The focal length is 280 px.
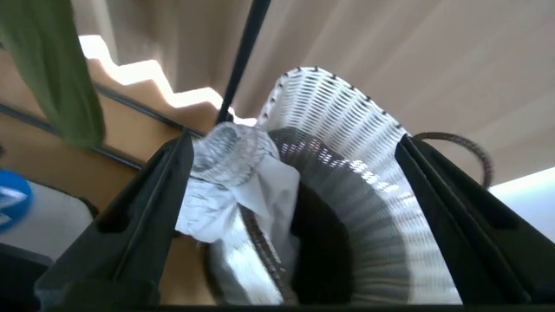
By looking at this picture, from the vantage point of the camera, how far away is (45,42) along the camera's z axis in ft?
0.978

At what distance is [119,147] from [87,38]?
303mm

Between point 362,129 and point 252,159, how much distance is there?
333 mm

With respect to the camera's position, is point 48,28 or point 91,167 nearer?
point 48,28

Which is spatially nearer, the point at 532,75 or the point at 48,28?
the point at 48,28

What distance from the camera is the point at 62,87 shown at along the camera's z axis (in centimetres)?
35.5

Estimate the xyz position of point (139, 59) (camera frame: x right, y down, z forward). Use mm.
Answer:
(-410, -293, 824)

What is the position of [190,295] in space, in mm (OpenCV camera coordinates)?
(-210, 333, 673)

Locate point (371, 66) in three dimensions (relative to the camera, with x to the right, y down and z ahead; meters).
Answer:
(0.209, -0.204, 0.621)

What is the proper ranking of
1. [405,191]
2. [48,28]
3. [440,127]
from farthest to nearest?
[440,127] → [405,191] → [48,28]

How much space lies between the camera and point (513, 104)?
61.8 centimetres

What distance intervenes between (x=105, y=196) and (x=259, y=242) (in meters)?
0.584

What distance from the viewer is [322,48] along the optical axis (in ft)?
1.984

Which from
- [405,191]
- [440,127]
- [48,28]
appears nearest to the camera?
[48,28]

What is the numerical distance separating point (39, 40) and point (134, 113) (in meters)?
0.501

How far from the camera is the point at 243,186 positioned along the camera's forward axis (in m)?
0.259

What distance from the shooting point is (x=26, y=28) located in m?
0.280

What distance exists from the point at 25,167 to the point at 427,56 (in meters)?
0.920

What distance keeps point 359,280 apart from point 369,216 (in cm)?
15.3

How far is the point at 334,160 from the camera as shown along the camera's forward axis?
24.18 inches

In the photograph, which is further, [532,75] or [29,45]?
[532,75]

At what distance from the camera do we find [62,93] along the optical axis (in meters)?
0.363

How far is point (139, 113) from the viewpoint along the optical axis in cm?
78.0
